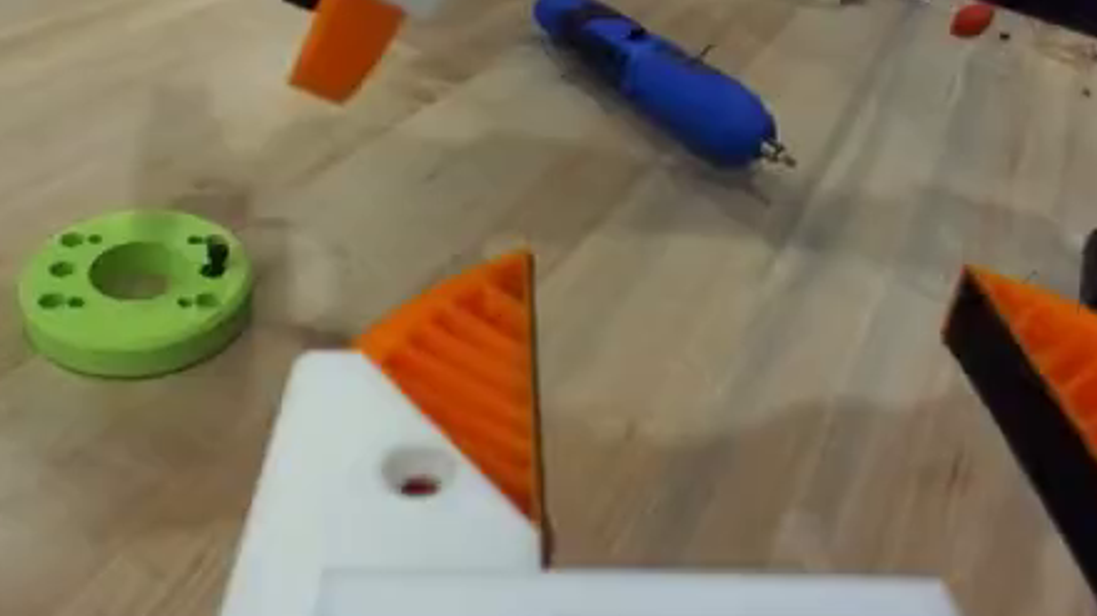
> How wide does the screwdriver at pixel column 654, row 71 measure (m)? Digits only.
0.045
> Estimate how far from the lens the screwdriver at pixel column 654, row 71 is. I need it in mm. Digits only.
566
